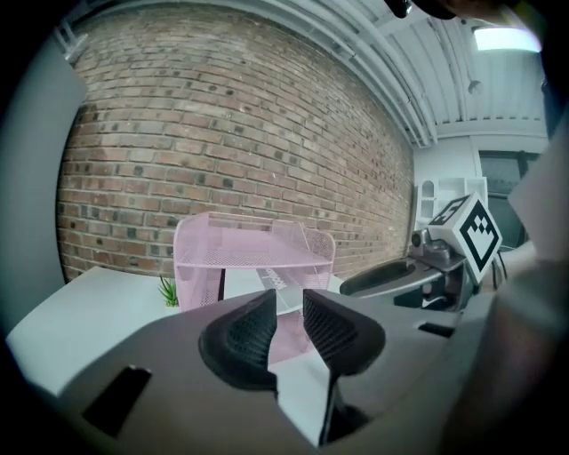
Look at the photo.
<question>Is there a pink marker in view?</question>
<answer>No</answer>
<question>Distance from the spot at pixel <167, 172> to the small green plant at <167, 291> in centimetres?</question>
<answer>39.9 cm</answer>
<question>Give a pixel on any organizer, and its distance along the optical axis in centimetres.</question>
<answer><249, 249>, 23.2 cm</answer>
